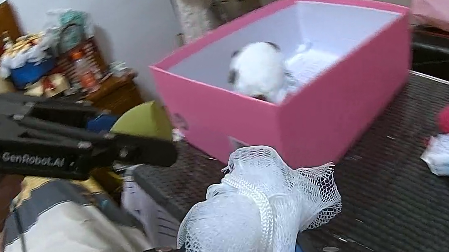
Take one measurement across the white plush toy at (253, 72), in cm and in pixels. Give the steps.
Actual size ≈ 6.8 cm
Edge pixels: (229, 72), (284, 72)
Size in the image = 284 - 229 = 55 px
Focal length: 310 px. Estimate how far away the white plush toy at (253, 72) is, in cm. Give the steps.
Distance from the camera = focal length · actual size / size in the image = 310 · 6.8 / 55 = 38.3 cm
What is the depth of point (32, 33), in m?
1.074
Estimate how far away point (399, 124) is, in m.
0.338
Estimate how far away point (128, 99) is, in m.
1.190
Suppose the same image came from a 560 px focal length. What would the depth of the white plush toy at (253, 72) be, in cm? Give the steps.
Distance from the camera = focal length · actual size / size in the image = 560 · 6.8 / 55 = 69.2 cm
